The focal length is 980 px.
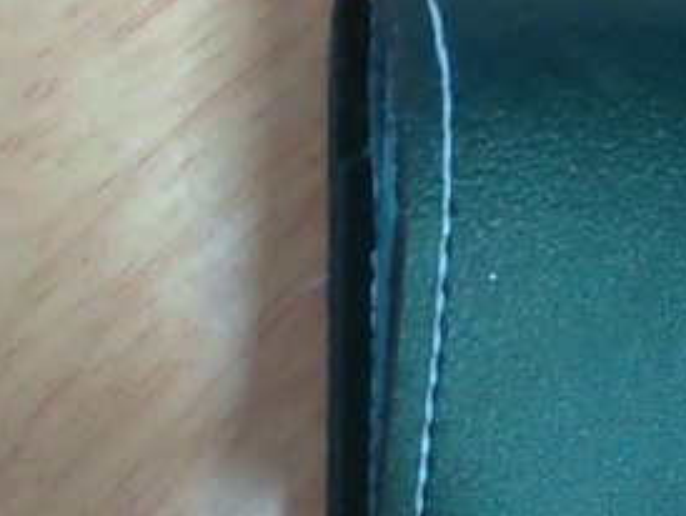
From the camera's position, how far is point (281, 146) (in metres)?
0.09

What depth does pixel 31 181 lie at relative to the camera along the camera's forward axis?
7.9 cm

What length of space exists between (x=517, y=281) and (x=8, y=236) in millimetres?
41

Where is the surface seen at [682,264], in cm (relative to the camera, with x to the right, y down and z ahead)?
(2.8, 0.1, 8.2)

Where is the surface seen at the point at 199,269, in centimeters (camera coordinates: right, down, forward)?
(-1.3, 0.1, 8.6)

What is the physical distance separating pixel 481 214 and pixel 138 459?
0.04 metres

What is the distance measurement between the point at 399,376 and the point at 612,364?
0.063ft

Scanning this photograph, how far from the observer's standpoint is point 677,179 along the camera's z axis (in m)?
0.08

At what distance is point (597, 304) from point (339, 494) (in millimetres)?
29

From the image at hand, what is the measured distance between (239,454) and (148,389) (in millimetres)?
11

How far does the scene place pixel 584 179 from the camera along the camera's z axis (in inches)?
3.05

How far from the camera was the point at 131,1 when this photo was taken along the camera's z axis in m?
0.08

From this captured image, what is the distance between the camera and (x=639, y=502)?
3.49 inches

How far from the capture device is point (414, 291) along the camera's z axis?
7.5cm

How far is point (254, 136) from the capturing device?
0.09 metres

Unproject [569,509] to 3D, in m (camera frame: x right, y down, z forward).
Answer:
(0.020, 0.023, 0.086)

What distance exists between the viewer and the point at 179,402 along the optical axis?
88mm

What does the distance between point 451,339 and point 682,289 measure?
0.02 metres
